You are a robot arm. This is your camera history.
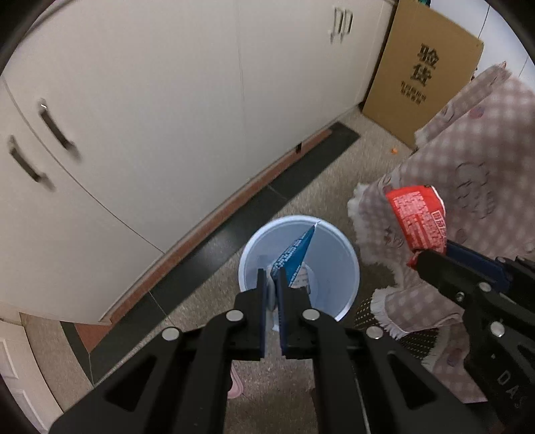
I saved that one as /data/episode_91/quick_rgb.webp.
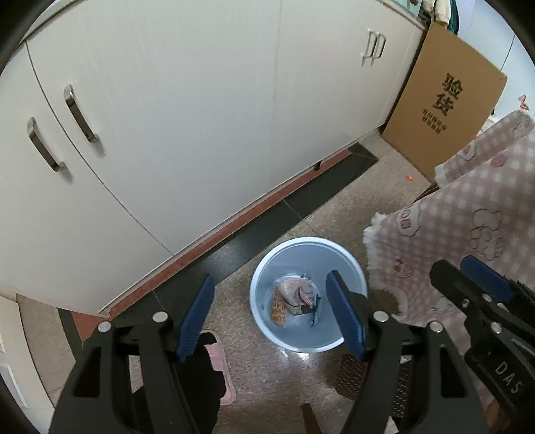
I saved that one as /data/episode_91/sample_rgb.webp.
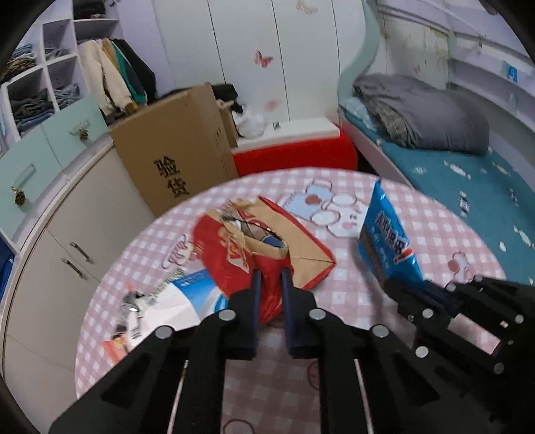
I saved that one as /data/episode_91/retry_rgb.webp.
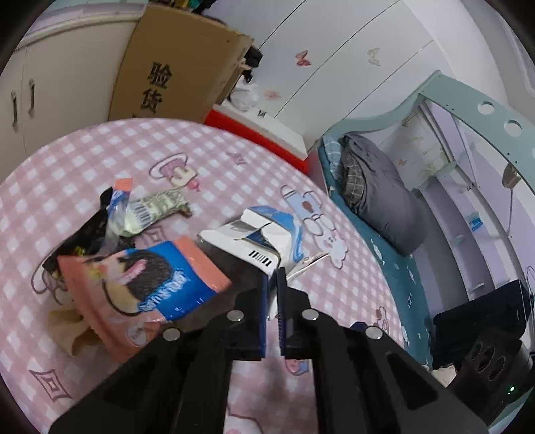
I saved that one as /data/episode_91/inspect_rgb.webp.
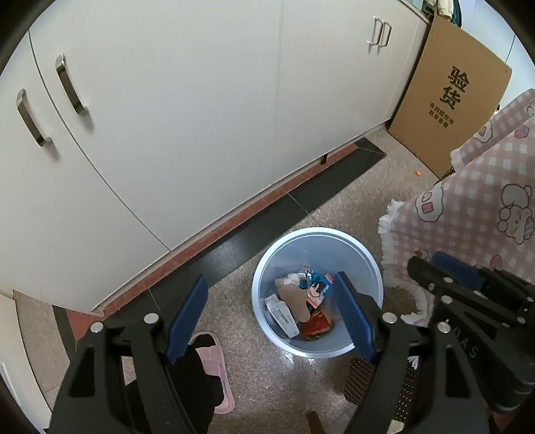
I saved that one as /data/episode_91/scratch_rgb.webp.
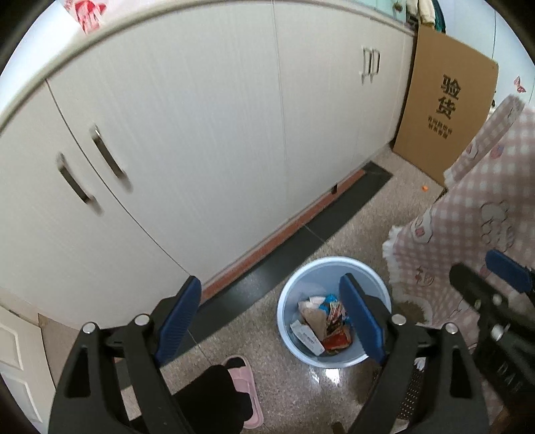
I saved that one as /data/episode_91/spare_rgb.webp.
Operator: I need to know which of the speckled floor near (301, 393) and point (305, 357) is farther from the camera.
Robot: speckled floor near (301, 393)
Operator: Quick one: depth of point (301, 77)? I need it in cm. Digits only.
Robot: 36.3
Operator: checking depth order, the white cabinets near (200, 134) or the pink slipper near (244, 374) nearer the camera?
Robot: white cabinets
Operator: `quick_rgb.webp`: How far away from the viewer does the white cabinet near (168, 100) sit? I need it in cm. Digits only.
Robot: 27.4
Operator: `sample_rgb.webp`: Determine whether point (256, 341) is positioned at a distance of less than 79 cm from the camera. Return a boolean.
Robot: true
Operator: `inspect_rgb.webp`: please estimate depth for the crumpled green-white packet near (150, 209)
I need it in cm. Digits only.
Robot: 12.6
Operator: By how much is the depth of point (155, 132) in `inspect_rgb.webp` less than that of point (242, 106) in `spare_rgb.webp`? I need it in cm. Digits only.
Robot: 13.6
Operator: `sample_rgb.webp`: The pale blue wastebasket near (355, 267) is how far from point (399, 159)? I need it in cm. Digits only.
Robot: 91.0
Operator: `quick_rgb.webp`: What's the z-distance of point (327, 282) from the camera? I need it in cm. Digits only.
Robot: 52.0
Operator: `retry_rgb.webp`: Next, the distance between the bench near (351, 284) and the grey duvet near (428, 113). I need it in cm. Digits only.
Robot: 106.7
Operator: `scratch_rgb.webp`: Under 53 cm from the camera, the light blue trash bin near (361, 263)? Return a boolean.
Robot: true
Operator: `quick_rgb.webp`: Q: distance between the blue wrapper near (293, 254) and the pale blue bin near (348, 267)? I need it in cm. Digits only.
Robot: 31.6
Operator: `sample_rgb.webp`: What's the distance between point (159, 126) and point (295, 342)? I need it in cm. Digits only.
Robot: 49.4
